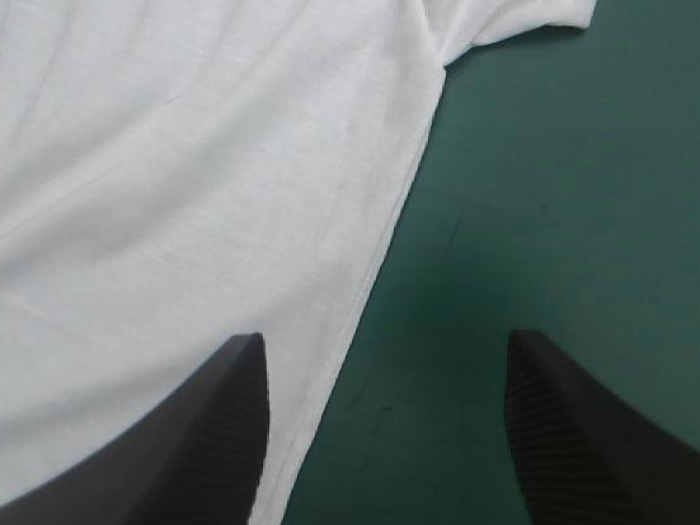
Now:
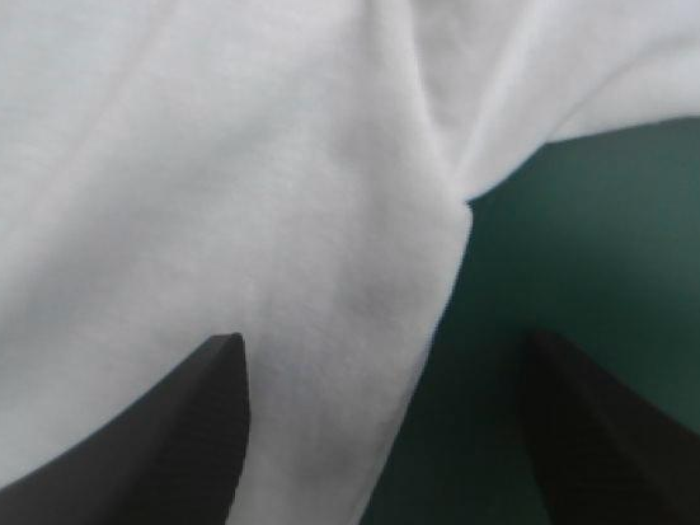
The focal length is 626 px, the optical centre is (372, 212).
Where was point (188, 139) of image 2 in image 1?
[315, 53]
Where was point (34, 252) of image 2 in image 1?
[240, 109]
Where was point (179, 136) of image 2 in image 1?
[311, 52]
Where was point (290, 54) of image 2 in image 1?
[362, 14]
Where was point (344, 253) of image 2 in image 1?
[388, 98]
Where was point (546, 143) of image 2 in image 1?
[475, 44]
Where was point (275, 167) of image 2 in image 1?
[355, 63]
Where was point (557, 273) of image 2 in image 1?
[484, 100]
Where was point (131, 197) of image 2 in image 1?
[288, 81]
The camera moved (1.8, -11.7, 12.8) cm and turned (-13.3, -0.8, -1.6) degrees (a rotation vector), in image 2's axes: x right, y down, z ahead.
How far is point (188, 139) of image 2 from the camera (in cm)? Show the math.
Same point in image 1: (315, 53)
Lens distortion: small
Corrected for the turn = (315, 53) rotated by (13.3, 0.8, 1.6) degrees = (326, -116)
Shift in y = -116 - 139 = -255 px
Pixels from centre = -116 - 212 = -328 px
Depth = (focal length · move down - pixels from centre · move ahead) / shift = (626 · (-11.7) - (-328) · 12.8) / (-255) = (-7324.2 - (-4198.4)) / (-255) = -3125.8 / (-255) = 12.3 cm
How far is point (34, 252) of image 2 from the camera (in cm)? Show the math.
Same point in image 1: (240, 109)
Lens distortion: small
Corrected for the turn = (240, 109) rotated by (13.3, 0.8, 1.6) degrees = (246, -52)
Shift in y = -52 - 252 = -304 px
Pixels from centre = -52 - 212 = -264 px
Depth = (focal length · move down - pixels from centre · move ahead) / shift = (626 · (-11.7) - (-264) · 12.8) / (-304) = (-7324.2 - (-3379.2)) / (-304) = -3945 / (-304) = 13.0 cm
